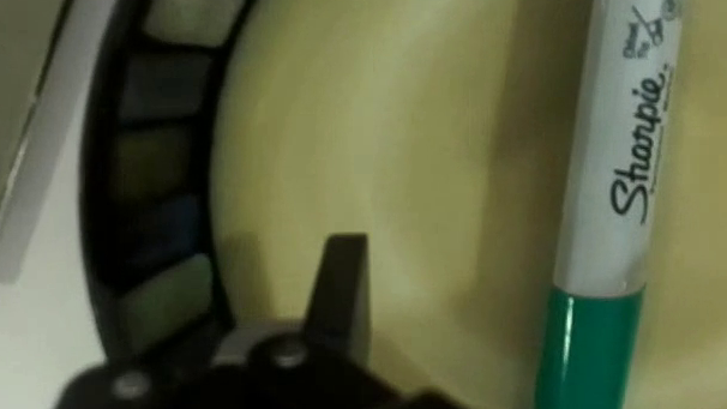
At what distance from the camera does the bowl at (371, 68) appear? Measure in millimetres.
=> approx. 175 millimeters
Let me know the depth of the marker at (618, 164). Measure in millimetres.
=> approx. 168 millimeters
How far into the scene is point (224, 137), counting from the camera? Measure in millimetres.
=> approx. 162 millimeters
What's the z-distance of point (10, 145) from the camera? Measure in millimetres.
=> approx. 191 millimeters
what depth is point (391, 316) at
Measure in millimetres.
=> approx. 189 millimeters
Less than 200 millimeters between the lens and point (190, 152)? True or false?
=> true
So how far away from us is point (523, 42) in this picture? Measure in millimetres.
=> approx. 178 millimeters
